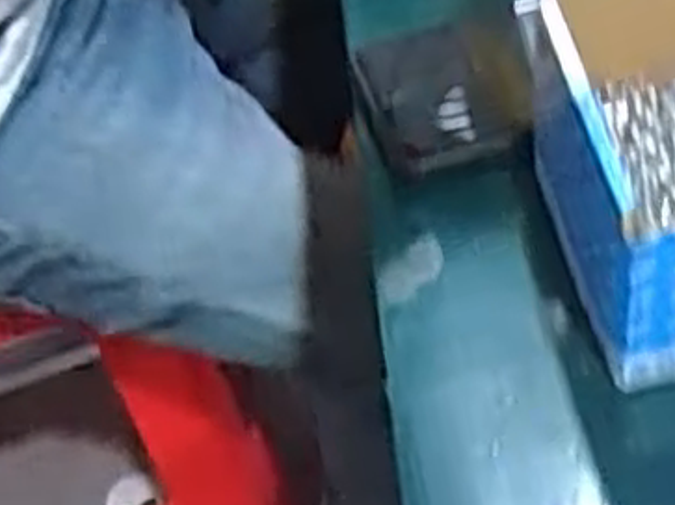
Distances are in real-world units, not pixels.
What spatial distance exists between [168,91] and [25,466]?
0.683 metres

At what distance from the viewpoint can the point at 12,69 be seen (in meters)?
0.783

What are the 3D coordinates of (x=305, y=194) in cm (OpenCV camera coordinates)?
(-1.8, -3.4, 77.7)

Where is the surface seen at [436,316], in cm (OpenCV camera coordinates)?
(3.1, 2.0, 41.7)

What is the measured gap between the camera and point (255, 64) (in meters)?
1.031

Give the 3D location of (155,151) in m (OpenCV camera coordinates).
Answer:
(-0.102, -0.058, 0.764)

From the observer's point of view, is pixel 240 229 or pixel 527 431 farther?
pixel 240 229

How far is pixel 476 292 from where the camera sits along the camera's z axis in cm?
42.2

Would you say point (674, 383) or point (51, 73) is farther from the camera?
point (51, 73)

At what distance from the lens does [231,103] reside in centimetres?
80.5

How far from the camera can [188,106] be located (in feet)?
2.601

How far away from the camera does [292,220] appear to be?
0.766 meters

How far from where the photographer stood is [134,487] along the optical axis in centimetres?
131.9

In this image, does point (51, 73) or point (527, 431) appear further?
point (51, 73)

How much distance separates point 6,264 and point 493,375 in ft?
1.488

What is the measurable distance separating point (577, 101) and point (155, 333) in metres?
0.473

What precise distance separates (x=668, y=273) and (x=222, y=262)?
43.4cm

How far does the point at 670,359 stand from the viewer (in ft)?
1.239

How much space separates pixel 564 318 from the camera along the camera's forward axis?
408mm

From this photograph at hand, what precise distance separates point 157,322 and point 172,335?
1.2cm

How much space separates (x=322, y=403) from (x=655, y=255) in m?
0.485
